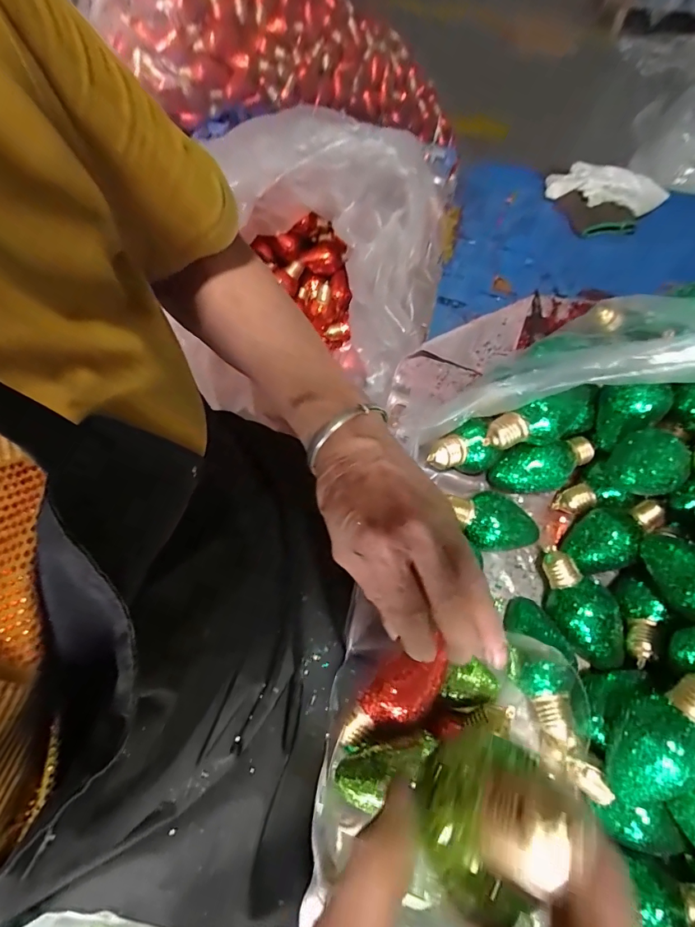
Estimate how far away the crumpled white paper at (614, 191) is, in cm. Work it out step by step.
Opposite edges: (547, 177), (665, 200)
Real size ≈ 15.8 cm
Size in pixels = sqrt((665 - 547)^2 + (200 - 177)^2) = 120 px
Focal length ≈ 450 px
Distance = focal length * real size / size in pixels = 450 * 15.8 / 120 = 59.2 cm
